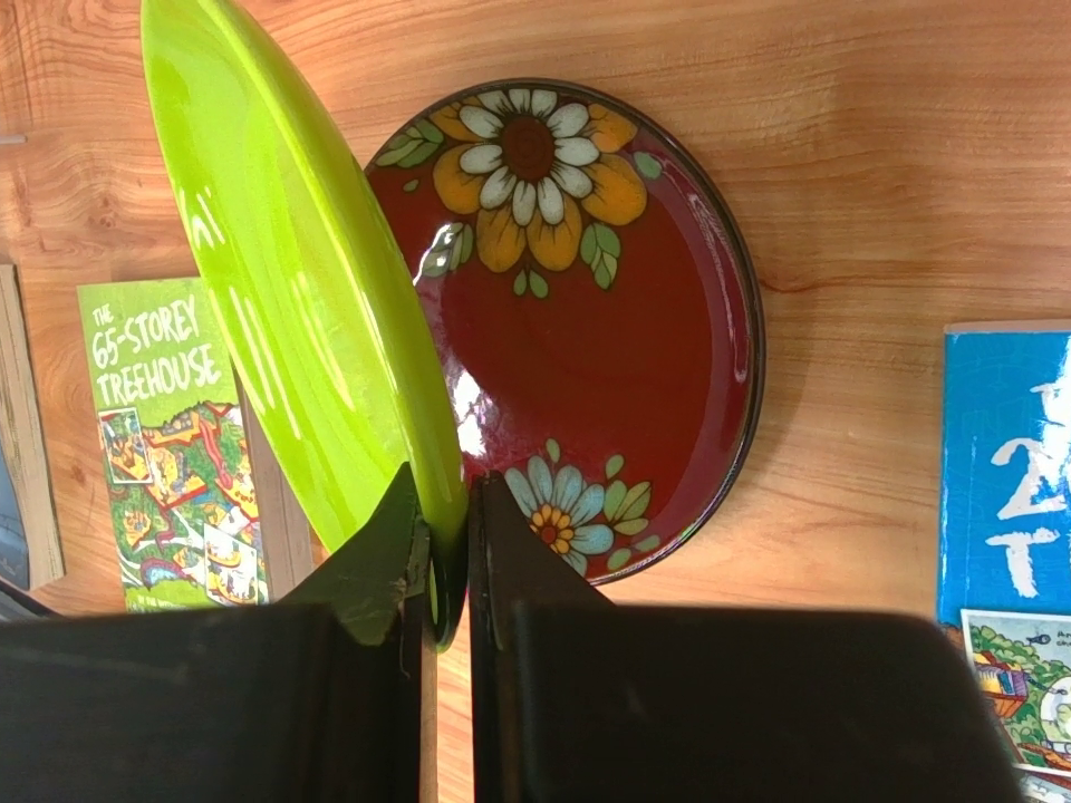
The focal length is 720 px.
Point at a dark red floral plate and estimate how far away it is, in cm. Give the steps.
Pixel: (592, 318)
Opposite edges: (513, 80), (669, 554)
Apparent size = √((669 − 513)² + (554 − 80)²) = 499 px
True size ≈ 14.4 cm
Depth = focal length × true size / apparent size = 720 × 14.4 / 499 = 20.8 cm
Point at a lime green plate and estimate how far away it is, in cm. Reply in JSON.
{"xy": [290, 268], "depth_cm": 18.1}
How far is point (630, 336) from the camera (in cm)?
20.9
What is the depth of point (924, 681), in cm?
3.2
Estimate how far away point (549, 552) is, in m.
0.096
